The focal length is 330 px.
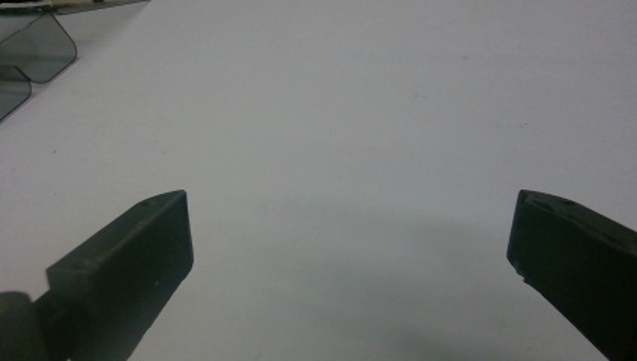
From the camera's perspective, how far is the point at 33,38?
0.294m

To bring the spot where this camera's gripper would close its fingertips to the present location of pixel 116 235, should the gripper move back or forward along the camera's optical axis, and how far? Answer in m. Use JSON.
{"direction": "back", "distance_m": 0.045}

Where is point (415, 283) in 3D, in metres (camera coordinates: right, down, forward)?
(0.042, 0.044, 0.139)

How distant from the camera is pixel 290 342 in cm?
13.3

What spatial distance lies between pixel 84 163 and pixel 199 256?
0.133 metres

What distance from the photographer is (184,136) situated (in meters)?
0.229

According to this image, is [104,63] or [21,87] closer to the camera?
[21,87]

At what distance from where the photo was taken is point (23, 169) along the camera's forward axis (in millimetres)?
238

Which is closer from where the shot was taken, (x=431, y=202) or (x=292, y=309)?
(x=292, y=309)

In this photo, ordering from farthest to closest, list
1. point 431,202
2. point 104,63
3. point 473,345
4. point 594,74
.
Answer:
point 104,63 → point 594,74 → point 431,202 → point 473,345

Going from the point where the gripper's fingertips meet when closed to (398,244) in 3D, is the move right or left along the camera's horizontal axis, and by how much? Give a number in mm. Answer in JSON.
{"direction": "right", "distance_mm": 29}

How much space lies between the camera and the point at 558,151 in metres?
0.168

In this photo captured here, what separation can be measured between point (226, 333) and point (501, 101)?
0.197 m

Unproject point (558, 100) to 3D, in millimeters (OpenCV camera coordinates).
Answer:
(141, -47, 190)

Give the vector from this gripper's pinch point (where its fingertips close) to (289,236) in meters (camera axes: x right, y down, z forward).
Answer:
(-0.023, 0.022, 0.051)

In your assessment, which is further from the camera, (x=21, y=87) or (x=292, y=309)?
(x=21, y=87)

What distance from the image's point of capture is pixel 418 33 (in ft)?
0.848

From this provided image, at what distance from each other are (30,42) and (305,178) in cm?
29.9

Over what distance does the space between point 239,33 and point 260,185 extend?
19.5cm

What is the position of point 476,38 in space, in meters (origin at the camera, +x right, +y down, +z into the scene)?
(0.118, -0.105, 0.241)

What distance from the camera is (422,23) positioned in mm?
267

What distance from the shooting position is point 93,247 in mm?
63

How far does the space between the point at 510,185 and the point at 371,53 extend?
0.479 ft

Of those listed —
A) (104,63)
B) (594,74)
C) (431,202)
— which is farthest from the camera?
(104,63)

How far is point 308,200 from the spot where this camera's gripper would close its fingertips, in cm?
6.4

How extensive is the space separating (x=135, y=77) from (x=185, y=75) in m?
0.053

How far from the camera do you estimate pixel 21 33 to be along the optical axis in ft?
0.935
